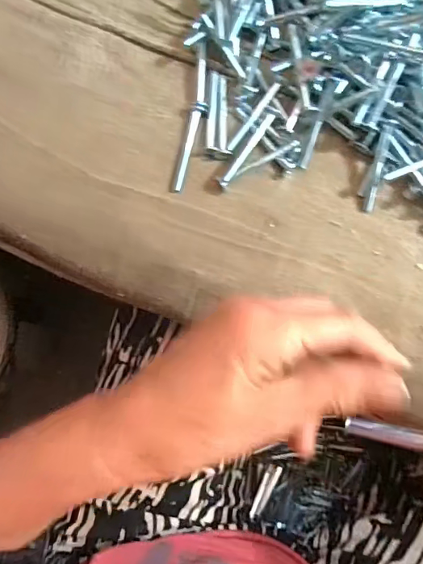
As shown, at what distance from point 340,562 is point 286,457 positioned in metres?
0.105

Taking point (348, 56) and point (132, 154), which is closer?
point (348, 56)

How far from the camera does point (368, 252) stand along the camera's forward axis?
29.0cm

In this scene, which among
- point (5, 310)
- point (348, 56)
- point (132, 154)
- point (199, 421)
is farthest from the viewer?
point (5, 310)

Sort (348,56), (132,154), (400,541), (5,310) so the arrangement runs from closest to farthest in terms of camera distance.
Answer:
(348,56) < (132,154) < (400,541) < (5,310)

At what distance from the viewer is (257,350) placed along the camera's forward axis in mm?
198

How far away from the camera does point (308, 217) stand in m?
0.294

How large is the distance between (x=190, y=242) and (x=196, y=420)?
13.5 cm

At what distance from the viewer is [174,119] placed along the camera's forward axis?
30.9cm

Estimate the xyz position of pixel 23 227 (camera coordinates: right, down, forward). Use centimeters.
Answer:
(-12.8, -3.7, 32.0)

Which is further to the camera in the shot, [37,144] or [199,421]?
[37,144]

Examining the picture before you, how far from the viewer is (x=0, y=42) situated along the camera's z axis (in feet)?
1.044

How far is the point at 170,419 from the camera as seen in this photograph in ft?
0.643

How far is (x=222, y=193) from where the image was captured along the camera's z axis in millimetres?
303

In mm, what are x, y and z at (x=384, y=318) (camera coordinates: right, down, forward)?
(107, 22, 280)

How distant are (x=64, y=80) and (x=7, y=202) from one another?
0.091 meters

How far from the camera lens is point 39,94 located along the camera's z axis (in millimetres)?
316

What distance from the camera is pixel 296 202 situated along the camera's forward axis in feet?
0.971

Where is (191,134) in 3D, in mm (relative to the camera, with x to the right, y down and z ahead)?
(-13, -97, 305)

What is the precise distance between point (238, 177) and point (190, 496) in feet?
0.845

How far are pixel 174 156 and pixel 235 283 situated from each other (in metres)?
0.093

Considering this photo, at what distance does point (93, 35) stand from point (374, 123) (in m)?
0.194
